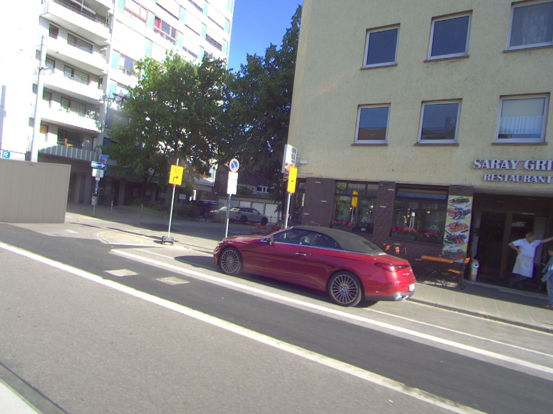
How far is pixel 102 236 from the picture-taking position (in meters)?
11.8

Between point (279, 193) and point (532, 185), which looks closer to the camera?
point (532, 185)

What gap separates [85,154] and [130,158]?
16.7ft

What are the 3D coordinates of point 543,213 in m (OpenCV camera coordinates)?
(8.45, 0.20, 11.18)

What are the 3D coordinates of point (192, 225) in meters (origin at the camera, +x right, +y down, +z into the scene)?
(-5.87, 1.21, 23.49)

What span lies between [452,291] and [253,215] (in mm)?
23172

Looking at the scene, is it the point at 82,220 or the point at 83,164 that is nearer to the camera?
the point at 82,220

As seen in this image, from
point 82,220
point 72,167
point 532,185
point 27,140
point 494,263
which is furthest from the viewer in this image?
point 72,167

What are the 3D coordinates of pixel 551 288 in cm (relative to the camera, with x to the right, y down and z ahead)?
(682, 196, 870)

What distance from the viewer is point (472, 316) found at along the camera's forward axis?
7452mm

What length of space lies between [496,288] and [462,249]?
4.46 feet

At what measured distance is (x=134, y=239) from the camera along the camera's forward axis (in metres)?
12.2

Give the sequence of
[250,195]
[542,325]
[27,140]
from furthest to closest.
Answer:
[250,195], [27,140], [542,325]

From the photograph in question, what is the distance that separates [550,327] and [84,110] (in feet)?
121

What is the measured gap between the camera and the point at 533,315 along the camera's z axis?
26.0 ft

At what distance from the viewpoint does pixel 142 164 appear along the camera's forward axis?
1034 inches

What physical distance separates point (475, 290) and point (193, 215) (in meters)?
21.1

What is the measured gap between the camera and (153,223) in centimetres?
2134

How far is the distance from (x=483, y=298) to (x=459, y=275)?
1.67 m

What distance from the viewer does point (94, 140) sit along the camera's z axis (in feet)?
107

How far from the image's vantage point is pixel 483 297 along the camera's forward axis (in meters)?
9.30

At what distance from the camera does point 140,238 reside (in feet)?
42.0

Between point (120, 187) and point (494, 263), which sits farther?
point (120, 187)
